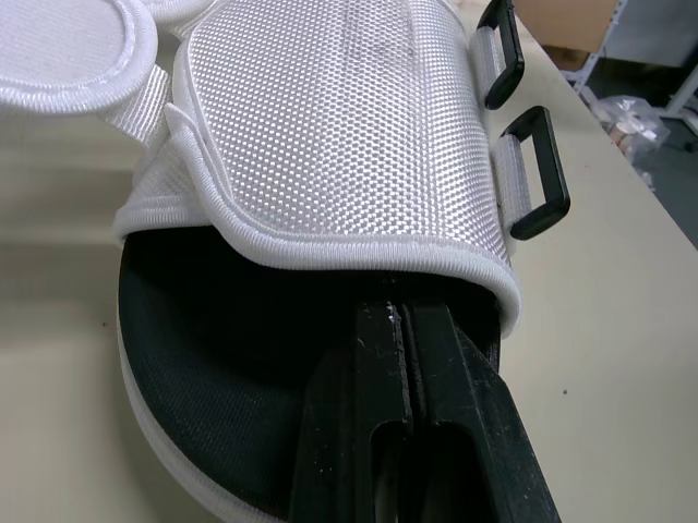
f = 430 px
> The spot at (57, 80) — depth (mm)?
Somewhere near 91 mm.
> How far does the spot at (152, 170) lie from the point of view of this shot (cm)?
10.6 cm or so.
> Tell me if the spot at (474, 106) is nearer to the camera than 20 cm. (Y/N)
Y
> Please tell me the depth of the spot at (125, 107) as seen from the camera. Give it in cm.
About 10.3 cm.
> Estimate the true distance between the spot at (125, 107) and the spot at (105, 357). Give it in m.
~0.064 m
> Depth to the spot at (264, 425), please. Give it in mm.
Looks like 91 mm.
